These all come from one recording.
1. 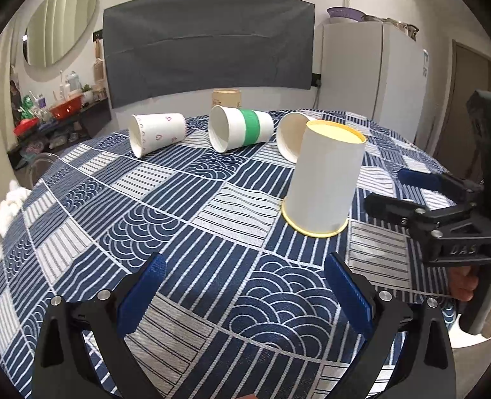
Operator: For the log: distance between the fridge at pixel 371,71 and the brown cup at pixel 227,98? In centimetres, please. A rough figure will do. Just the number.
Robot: 82
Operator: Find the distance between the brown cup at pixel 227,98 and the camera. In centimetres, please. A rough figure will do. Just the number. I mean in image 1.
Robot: 30
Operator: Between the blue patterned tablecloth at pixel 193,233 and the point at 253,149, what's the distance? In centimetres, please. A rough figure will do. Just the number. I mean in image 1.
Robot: 19
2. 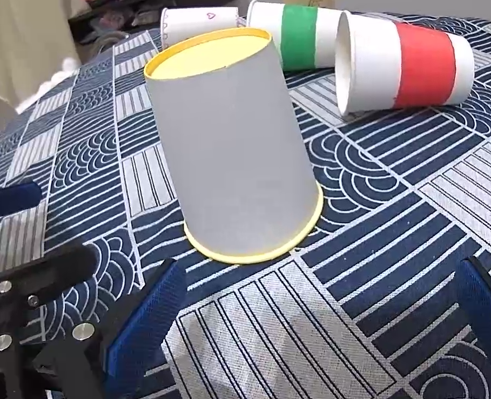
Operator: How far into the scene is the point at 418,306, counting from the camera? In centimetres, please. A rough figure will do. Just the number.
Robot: 12
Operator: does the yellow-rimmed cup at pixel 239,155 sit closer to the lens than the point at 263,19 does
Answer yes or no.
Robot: yes
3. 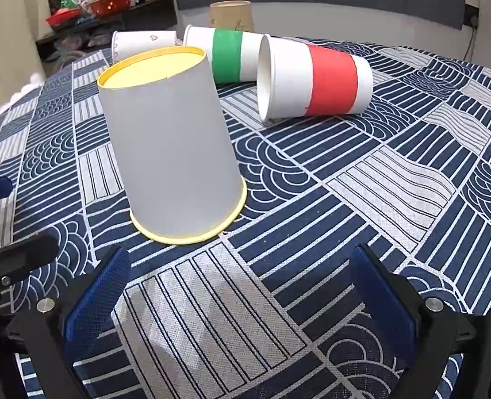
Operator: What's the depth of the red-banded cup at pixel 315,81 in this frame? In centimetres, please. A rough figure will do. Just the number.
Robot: 18
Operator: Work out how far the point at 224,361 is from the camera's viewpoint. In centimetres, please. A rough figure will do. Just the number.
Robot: 10
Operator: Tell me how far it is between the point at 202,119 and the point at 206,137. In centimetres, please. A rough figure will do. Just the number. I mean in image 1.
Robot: 13
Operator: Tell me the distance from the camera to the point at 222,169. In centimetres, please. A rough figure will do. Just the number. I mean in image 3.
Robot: 14
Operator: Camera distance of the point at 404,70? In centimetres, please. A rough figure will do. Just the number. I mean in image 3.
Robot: 31
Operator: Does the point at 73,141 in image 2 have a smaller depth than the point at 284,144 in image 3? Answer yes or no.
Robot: no
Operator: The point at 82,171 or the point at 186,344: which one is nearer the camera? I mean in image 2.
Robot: point at 186,344
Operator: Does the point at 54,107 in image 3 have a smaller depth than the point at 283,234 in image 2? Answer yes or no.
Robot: no
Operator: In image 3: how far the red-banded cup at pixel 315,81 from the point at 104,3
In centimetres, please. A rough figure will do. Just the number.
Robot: 90
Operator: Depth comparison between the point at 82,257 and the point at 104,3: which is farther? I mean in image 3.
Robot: point at 104,3
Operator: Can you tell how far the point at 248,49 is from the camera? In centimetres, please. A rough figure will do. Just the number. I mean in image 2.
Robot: 11
